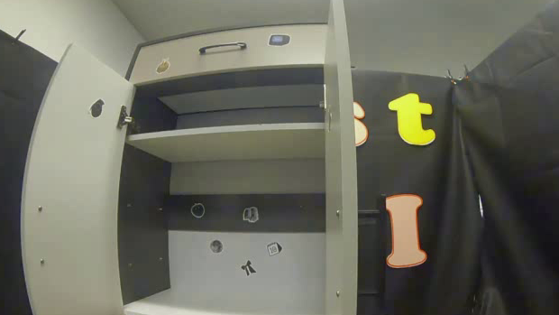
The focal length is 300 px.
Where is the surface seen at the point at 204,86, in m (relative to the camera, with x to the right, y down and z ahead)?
(-0.189, -0.206, 0.694)

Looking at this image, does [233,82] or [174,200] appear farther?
[174,200]

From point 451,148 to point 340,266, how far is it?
110.4 cm

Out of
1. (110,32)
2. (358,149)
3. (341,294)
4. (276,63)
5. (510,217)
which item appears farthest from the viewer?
(110,32)

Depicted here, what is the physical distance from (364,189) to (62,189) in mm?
1008

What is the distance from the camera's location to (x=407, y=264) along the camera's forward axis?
97.5cm

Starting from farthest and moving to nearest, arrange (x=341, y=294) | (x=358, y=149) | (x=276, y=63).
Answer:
(x=358, y=149), (x=276, y=63), (x=341, y=294)

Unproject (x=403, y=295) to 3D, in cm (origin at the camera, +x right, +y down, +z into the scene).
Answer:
(48.2, 60.1, 93.8)

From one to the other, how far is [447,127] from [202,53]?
1.066 m

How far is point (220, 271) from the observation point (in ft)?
2.510

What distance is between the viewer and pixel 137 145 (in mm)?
670

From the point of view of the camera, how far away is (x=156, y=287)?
27.05 inches

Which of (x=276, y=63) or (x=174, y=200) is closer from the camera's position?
(x=276, y=63)

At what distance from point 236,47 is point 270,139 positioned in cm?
26.6

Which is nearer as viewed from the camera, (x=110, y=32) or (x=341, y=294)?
(x=341, y=294)

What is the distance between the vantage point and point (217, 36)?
666mm

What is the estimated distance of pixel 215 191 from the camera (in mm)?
841

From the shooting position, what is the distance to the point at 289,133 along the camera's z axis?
59.7 cm

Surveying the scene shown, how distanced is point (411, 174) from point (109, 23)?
2.328 metres

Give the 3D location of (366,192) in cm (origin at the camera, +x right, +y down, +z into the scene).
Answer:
(34.2, 15.2, 109.8)

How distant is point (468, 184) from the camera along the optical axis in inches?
39.27

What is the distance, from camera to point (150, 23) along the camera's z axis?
190.4cm

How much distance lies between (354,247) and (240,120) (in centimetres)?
68.2
